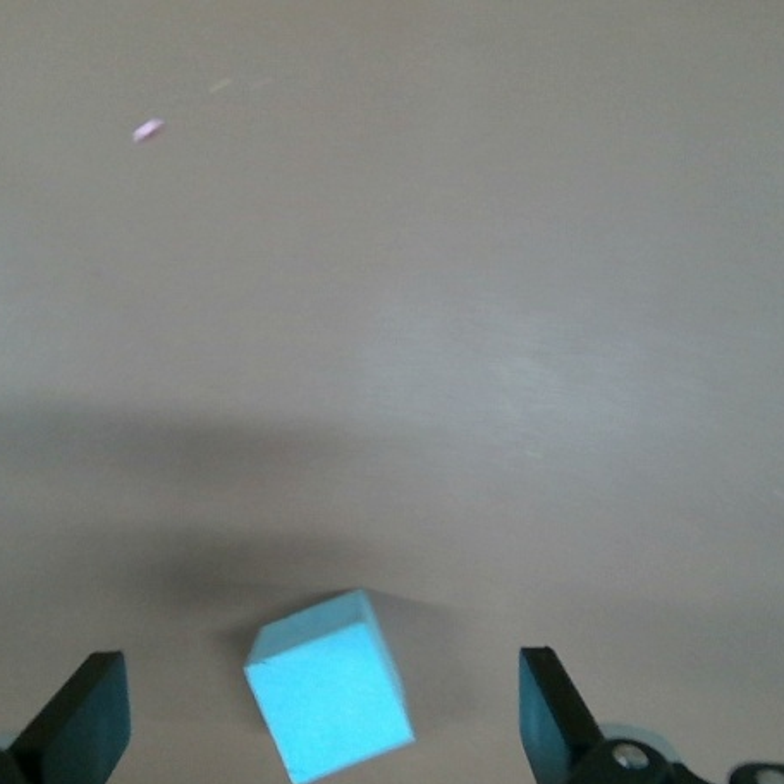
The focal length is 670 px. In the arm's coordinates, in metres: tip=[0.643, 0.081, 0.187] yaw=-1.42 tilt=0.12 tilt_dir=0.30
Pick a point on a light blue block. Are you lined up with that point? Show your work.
Light blue block: pixel (324, 679)
Going straight down, the gripper lands at: (352, 529)
Offset right in the picture: about -0.011 m
Offset up in the picture: about -0.057 m
Picture right, in the arm's axes = (cos(yaw), sin(yaw)) = (cos(-1.42), sin(-1.42)) = (0.150, -0.989)
Picture up, in the arm's axes = (-sin(yaw), cos(yaw)) = (0.989, 0.150)
Move = offset right * picture right + offset up * picture up = -0.011 * (0.150, -0.989) + (-0.057) * (0.989, 0.150) = (-0.058, 0.002) m
New position = tip + move = (0.643, 0.081) + (-0.058, 0.002) = (0.585, 0.083) m
Distance to move = sqrt((-0.058)^2 + 0.002^2) = 0.058 m
Lined up (within 0.02 m)? 0.058 >= 0.02, so no
